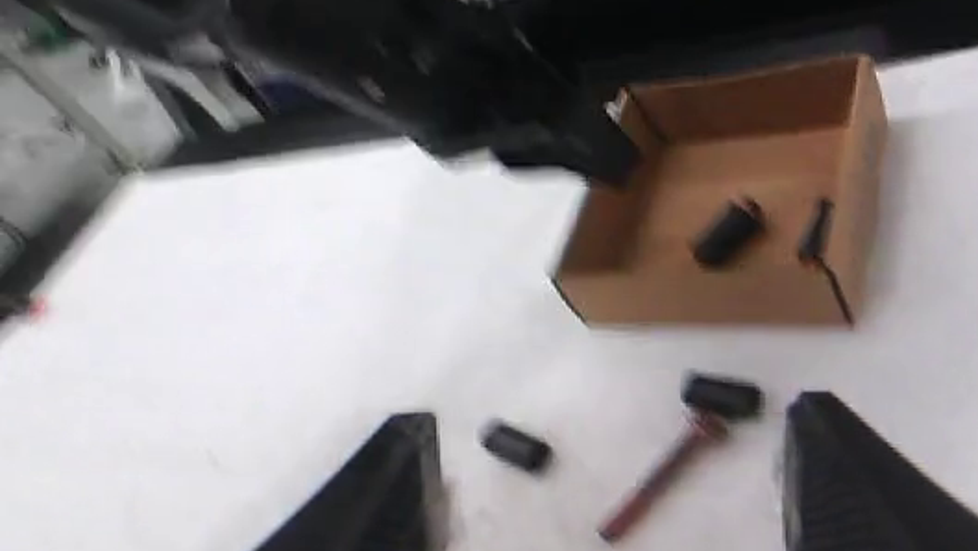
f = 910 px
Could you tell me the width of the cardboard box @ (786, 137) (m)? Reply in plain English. Edge to edge, the cardboard box @ (786, 137) spans 0.15 m.
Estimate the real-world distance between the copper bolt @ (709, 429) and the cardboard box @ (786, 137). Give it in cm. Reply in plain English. The distance separating the copper bolt @ (709, 429) and the cardboard box @ (786, 137) is roughly 19 cm.
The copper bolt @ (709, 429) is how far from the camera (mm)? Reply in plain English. Relative to the camera, the copper bolt @ (709, 429) sits at a depth of 412 mm.
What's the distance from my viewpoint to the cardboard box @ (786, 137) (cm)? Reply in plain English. The cardboard box @ (786, 137) is at a depth of 53 cm.
